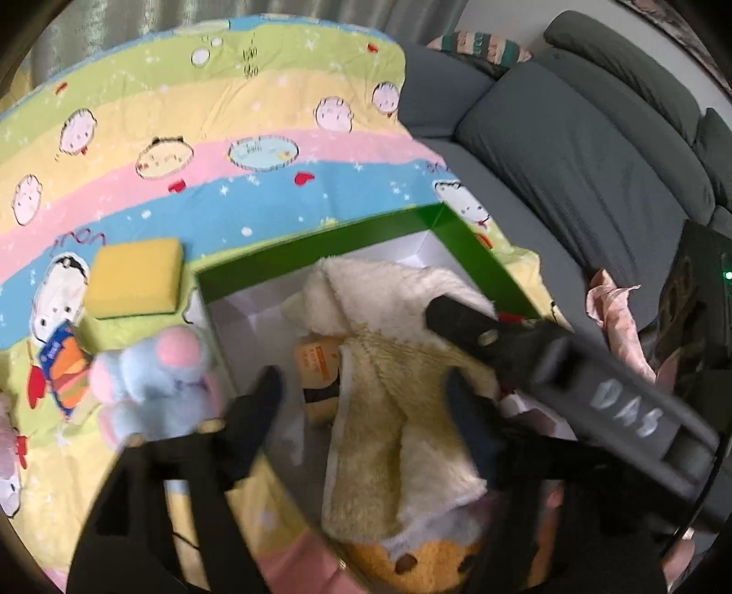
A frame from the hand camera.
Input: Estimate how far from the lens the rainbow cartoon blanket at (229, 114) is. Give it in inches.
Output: 13.1 inches.
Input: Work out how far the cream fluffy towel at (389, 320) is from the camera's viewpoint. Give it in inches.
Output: 5.8 inches.
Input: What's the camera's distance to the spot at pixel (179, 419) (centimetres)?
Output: 10.9 centimetres.
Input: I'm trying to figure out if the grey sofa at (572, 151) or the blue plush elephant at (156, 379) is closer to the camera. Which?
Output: The blue plush elephant.
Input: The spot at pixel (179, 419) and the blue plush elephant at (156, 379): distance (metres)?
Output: 0.025 metres.
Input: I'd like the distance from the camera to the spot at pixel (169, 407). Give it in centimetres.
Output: 11.1 centimetres.
